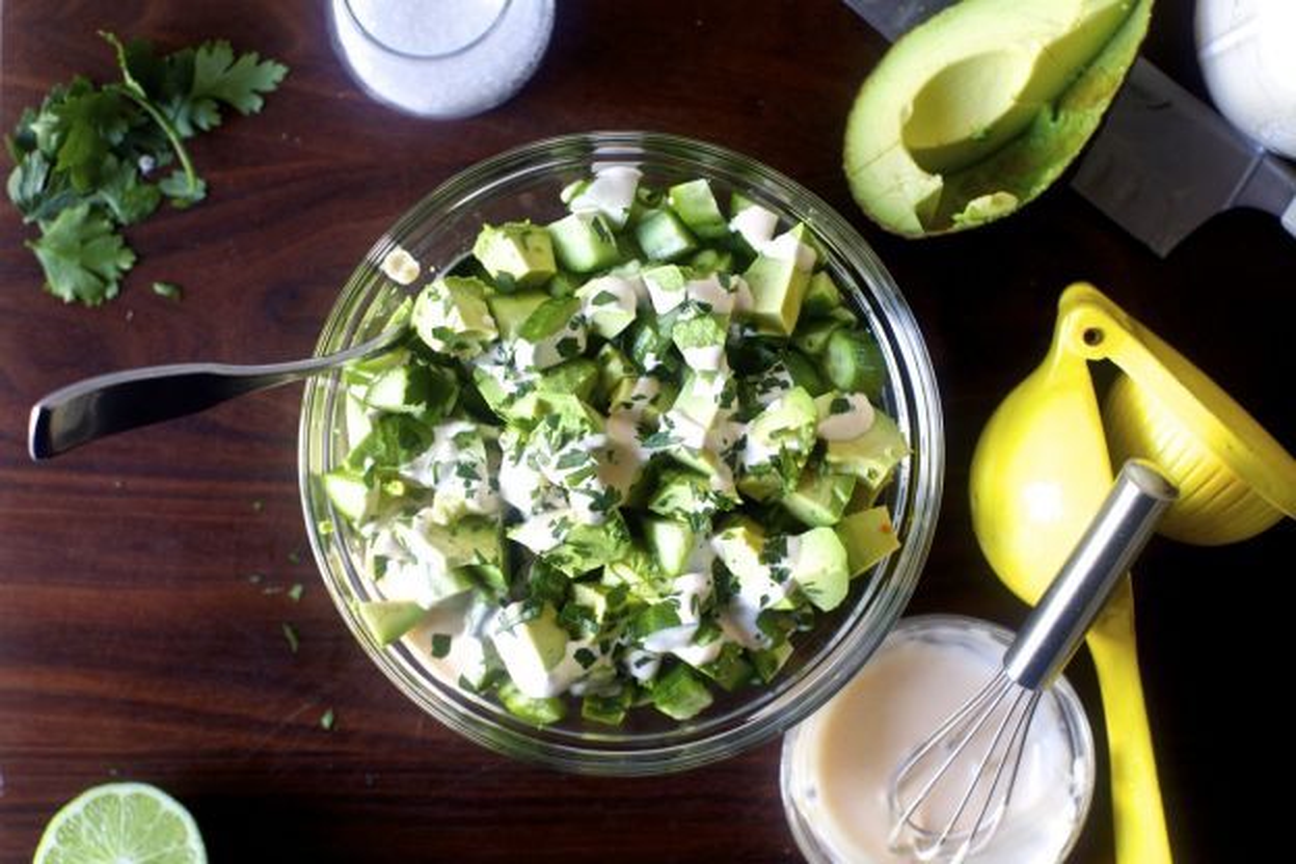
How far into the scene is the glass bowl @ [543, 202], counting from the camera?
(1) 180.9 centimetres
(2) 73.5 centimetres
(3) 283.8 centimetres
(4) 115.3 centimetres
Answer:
(2) 73.5 centimetres
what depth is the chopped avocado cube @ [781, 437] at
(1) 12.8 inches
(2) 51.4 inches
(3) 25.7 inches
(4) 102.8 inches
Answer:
(3) 25.7 inches
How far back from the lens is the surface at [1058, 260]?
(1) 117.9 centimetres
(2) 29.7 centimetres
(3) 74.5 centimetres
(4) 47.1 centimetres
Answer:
(3) 74.5 centimetres
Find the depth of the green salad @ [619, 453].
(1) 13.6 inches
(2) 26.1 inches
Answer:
(2) 26.1 inches
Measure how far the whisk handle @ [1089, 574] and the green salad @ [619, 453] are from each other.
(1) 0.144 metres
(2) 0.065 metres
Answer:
(1) 0.144 metres
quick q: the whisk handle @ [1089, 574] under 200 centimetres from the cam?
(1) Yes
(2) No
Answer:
(1) Yes
